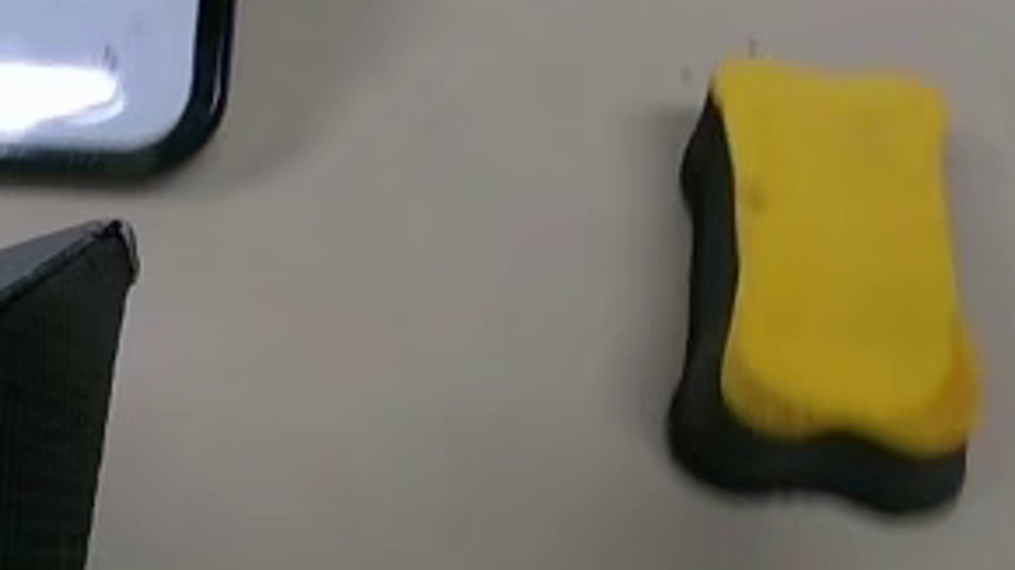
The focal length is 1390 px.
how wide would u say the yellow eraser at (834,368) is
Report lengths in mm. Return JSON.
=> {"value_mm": 34}
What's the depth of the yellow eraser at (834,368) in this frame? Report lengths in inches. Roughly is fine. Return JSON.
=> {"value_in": 7}
